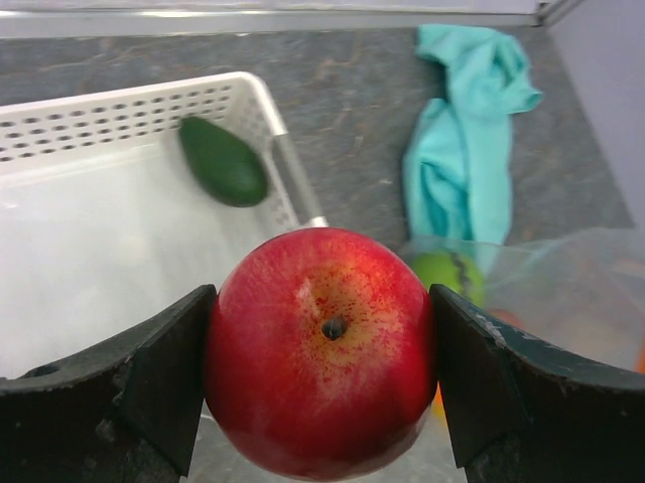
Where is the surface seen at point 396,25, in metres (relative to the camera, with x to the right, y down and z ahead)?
(0.096, -0.304, 0.551)

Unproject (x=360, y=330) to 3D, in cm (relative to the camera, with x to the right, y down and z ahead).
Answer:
(0.9, 2.5, 10.8)

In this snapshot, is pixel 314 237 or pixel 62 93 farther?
pixel 62 93

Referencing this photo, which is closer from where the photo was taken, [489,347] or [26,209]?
[489,347]

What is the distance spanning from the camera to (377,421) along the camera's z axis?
10.2cm

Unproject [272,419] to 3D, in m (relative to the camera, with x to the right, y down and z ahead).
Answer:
(-0.014, 0.046, 0.100)

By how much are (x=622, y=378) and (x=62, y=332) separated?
0.366m

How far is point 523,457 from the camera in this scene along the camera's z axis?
0.243 feet

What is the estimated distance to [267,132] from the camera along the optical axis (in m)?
0.348

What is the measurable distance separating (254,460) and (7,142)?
0.315 m

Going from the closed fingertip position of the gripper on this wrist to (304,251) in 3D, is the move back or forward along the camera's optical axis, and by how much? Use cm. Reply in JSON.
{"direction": "back", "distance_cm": 2.8}

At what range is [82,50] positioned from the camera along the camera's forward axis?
37.3 centimetres

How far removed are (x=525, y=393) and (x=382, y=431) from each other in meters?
0.044

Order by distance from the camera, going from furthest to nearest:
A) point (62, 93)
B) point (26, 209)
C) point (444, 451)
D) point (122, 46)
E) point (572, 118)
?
point (572, 118)
point (444, 451)
point (122, 46)
point (62, 93)
point (26, 209)

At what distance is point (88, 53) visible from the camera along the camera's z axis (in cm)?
37.4

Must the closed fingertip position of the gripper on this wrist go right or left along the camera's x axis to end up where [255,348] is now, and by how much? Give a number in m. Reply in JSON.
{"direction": "left", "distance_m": 0.017}

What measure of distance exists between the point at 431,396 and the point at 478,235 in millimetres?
390

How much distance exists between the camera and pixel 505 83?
1.918 feet

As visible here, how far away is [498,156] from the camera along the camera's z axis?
523 millimetres

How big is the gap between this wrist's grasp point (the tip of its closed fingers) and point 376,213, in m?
0.323

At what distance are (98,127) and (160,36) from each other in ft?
0.498

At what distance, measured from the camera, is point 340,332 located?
4.22 inches

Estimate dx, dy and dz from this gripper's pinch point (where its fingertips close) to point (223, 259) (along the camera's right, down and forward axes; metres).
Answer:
(-0.099, -0.002, 0.227)

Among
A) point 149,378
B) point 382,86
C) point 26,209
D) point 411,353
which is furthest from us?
point 382,86

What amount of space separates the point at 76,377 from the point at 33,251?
31.9 cm

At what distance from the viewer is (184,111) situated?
1.150 feet

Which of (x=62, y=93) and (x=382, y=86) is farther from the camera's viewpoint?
(x=382, y=86)
